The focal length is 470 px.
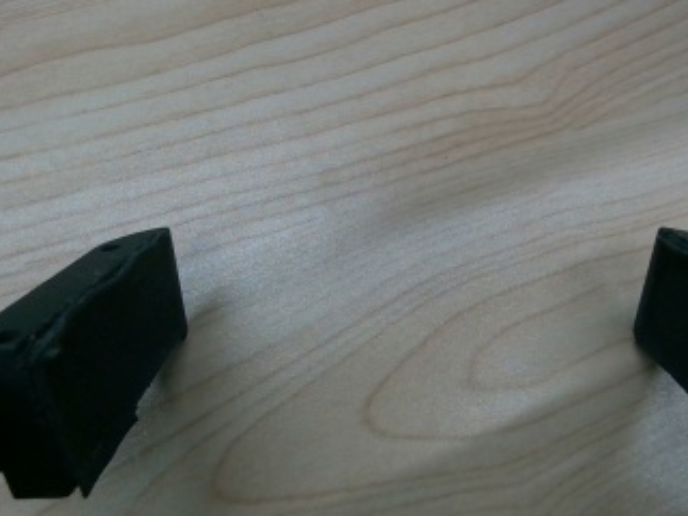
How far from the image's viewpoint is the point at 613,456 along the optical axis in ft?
0.287

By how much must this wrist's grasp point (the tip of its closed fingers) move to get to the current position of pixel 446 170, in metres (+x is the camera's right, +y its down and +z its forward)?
(0.007, -0.024, 0.003)

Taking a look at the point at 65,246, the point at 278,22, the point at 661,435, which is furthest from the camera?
the point at 278,22

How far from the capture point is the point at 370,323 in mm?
100

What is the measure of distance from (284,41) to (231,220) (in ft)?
0.185

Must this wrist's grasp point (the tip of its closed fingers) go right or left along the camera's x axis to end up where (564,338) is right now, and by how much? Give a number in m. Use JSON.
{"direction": "right", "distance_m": 0.029}

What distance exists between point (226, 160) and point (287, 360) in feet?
0.171

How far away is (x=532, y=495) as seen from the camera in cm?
8.6

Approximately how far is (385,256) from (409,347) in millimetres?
21

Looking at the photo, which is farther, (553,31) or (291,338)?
(553,31)

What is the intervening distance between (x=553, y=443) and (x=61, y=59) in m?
0.155

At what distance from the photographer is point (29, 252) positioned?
0.362 ft

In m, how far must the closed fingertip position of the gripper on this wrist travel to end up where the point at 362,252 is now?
0.015

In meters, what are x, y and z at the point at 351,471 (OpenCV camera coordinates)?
(0.002, 0.041, 0.089)

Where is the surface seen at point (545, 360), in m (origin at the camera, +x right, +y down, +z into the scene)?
(0.042, 0.022, 0.095)

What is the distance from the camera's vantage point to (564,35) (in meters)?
0.129

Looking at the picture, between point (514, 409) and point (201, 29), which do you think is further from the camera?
point (201, 29)

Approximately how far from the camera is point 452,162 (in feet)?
0.376

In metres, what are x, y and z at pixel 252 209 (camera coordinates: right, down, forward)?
(-0.021, -0.011, 0.112)

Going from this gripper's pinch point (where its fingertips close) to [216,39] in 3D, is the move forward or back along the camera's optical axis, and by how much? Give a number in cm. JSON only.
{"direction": "forward", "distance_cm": 2.2}

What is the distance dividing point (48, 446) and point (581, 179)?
0.116 m

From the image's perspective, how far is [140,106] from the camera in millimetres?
125

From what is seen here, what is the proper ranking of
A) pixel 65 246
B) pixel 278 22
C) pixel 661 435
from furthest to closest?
pixel 278 22
pixel 65 246
pixel 661 435

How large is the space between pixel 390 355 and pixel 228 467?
38 millimetres

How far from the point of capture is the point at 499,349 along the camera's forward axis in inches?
3.80

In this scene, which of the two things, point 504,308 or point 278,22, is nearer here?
point 504,308

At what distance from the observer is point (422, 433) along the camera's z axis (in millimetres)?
91
